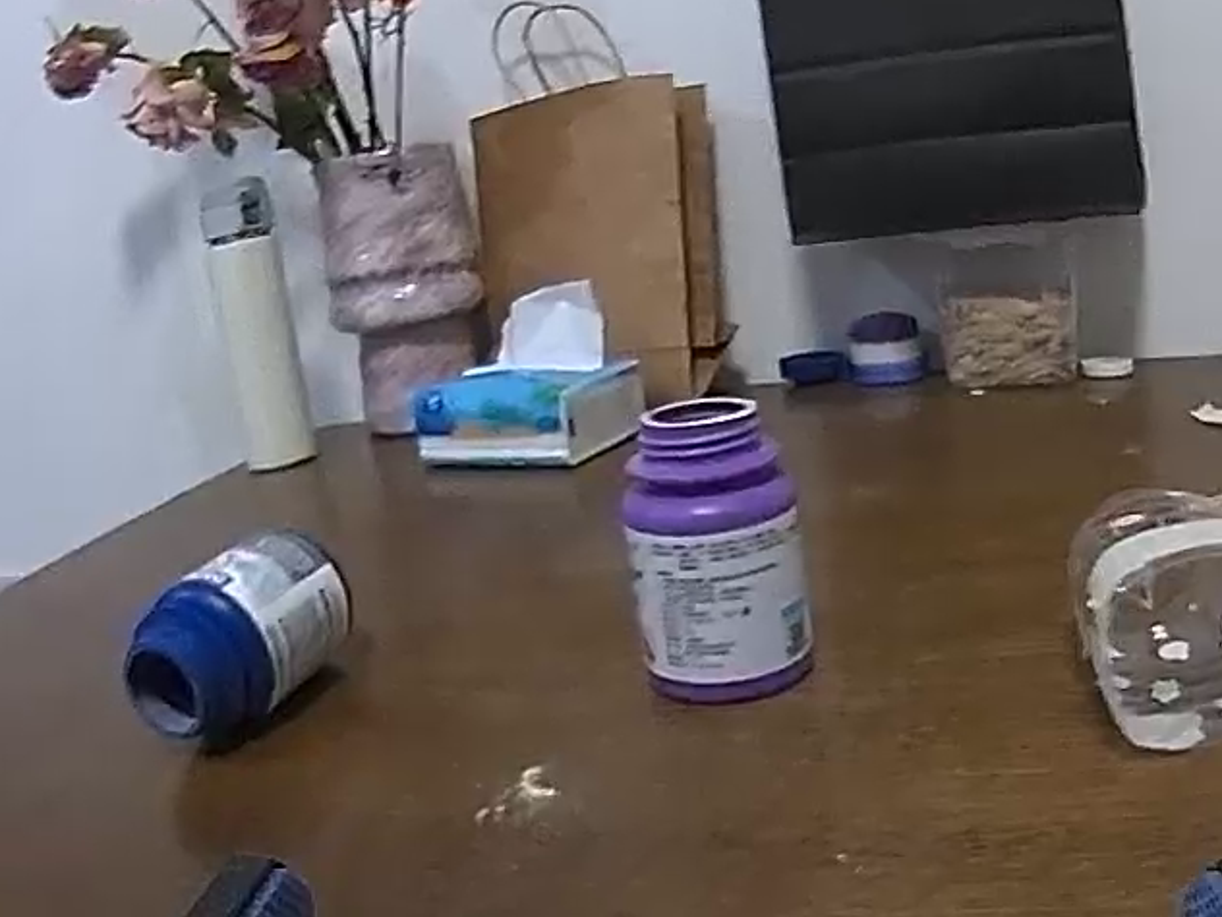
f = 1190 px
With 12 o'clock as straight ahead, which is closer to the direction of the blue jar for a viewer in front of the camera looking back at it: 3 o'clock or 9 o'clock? 3 o'clock
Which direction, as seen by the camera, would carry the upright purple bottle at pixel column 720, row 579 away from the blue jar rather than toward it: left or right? right
